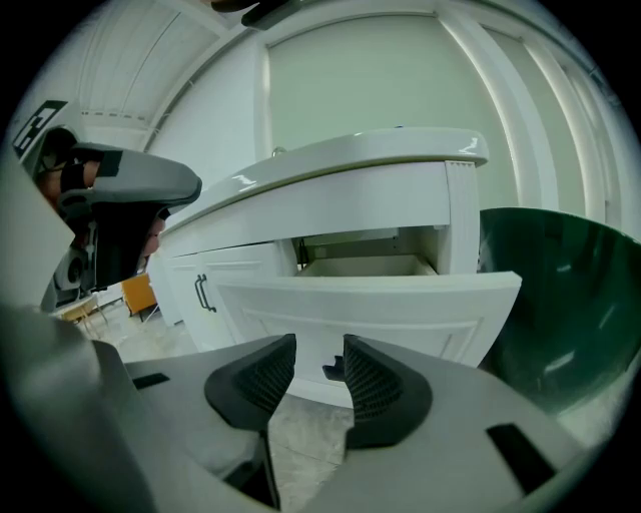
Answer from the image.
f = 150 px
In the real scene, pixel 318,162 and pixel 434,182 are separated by 16 centimetres, point to point.
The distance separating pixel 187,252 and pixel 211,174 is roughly 89 centimetres.
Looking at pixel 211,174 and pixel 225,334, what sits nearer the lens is pixel 225,334.
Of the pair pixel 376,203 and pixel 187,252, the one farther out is pixel 187,252.
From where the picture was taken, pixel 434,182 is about 16 centimetres away.
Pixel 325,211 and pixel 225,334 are 48 centimetres apart.
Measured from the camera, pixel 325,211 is 22 centimetres away.
